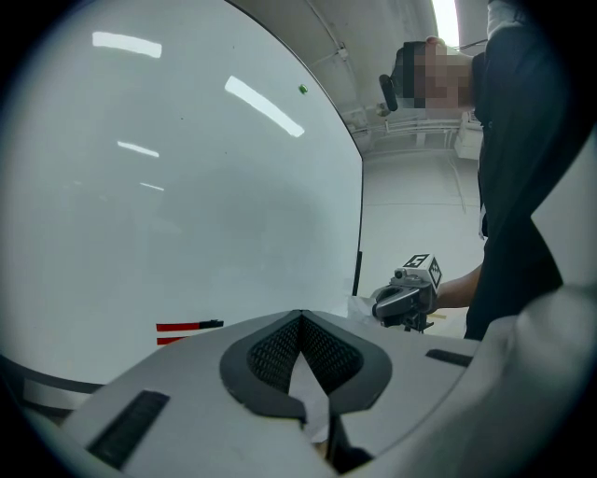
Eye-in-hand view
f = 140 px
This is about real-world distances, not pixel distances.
**How far apart, point to point, are pixel column 191, row 193 and pixel column 267, row 302? Round it. Don't use digits.**
nine inches

**How far apart, point to point, are pixel column 201, row 276 and pixel column 397, row 260? Round it. Don't use digits.**
eighty-three inches

**How far apart, point to point, are pixel column 210, row 155 and pixel column 323, row 115? Round it. Don't use digits.**
sixteen inches

**In this photo, does pixel column 289, row 111 lie less than 20 inches from the point the shot was taken from? Return a boolean.**
true

**I'd like the distance from the camera to pixel column 191, row 193. Round it. Don't use digits.**
six inches

